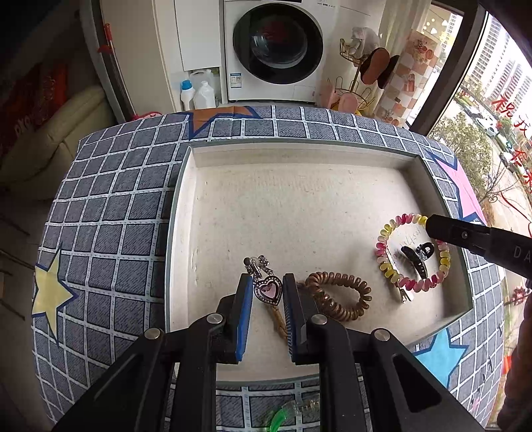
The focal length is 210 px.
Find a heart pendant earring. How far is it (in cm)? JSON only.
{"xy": [268, 288], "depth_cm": 12.2}
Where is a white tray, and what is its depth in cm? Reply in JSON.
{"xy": [309, 204], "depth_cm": 20.2}
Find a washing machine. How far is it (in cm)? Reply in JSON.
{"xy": [263, 69], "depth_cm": 90.2}
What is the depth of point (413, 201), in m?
0.216
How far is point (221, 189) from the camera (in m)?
0.205
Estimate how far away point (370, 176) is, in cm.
22.6
